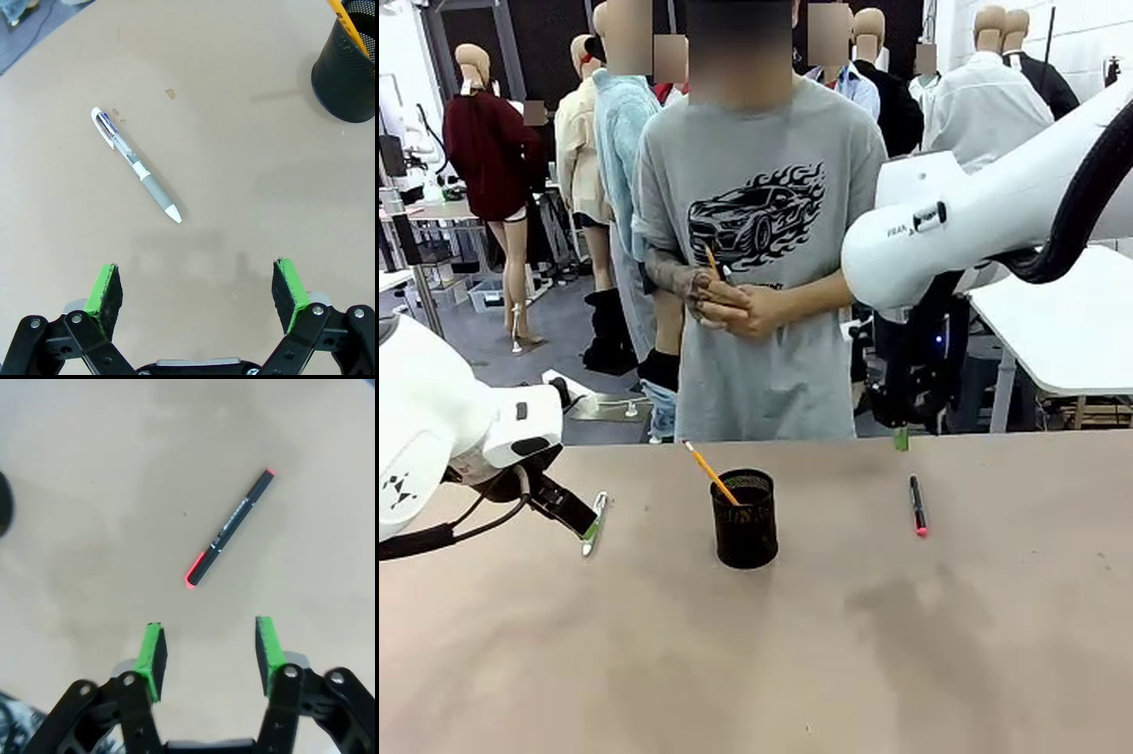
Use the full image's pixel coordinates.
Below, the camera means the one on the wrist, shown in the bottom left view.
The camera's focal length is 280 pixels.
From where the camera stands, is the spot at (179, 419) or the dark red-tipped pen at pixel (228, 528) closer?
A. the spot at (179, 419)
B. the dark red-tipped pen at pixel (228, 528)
A.

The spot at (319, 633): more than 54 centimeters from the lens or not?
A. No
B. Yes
A.

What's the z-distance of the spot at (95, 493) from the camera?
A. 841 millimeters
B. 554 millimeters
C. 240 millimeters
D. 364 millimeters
C.

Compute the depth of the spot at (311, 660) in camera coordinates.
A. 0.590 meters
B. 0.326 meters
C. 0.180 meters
B.

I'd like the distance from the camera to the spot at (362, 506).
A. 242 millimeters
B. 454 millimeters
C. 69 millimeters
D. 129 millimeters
A.

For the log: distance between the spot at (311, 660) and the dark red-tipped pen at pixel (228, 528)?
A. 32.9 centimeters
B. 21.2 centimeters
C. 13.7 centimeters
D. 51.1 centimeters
B.

